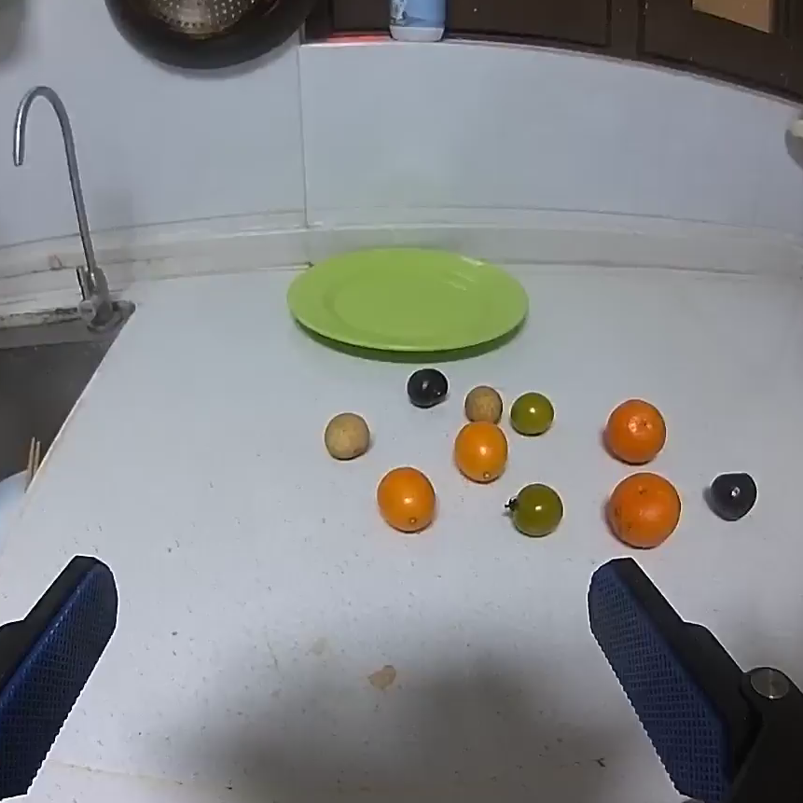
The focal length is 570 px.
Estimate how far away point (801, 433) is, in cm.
35.4
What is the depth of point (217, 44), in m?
0.465
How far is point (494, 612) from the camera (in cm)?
25.7
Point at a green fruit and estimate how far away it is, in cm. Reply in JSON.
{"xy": [537, 508], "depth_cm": 28.6}
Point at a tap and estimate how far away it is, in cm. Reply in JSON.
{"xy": [97, 311], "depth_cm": 53.0}
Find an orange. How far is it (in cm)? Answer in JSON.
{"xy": [646, 505], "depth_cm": 26.9}
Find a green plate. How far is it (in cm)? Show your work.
Pixel: (366, 298)
Edges: (288, 300), (527, 300)
Apparent size = 527 - 288 = 239 px
Actual size ~ 21.6 cm
Distance = focal length * actual size / apparent size = 570 * 21.6 / 239 = 51.5 cm
